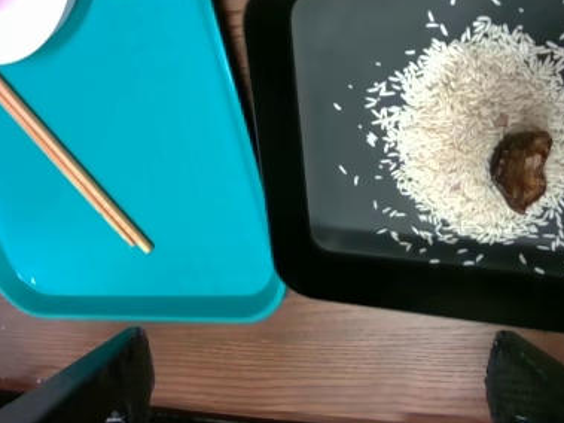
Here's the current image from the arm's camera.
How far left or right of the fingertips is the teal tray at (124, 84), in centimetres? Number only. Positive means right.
-13.4
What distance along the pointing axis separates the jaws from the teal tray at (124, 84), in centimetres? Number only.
25.5
